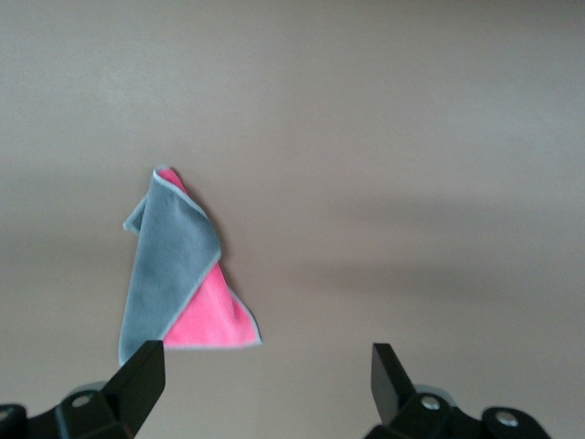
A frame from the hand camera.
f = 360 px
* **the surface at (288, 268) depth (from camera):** 43.6 centimeters
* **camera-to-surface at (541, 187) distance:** 40.3 centimeters
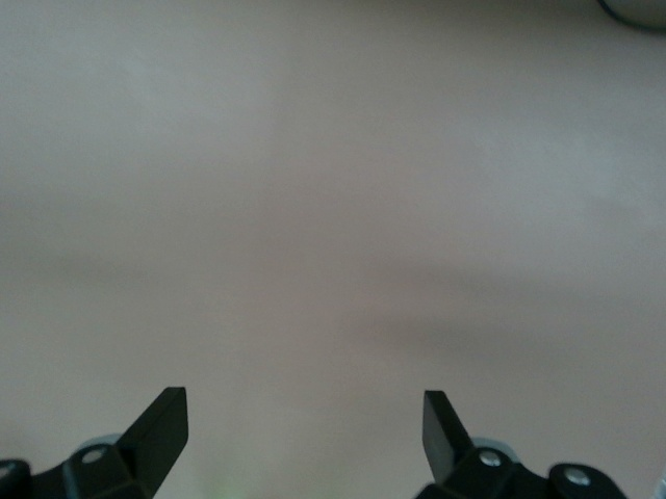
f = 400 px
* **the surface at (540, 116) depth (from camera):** 54.9 centimeters
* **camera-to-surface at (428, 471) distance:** 66.9 centimeters
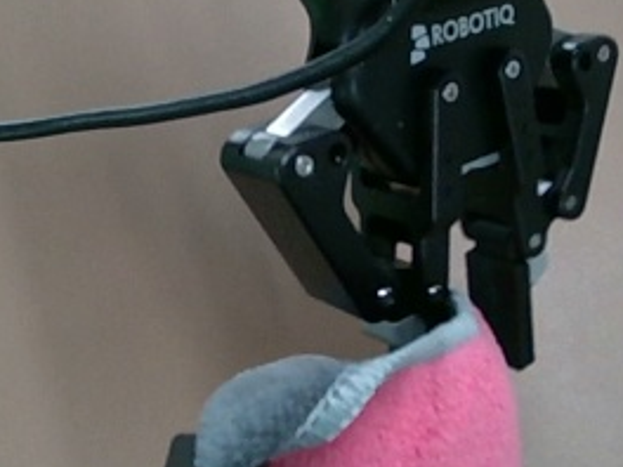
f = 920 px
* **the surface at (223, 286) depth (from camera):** 60.0 centimeters
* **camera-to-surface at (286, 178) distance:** 27.7 centimeters
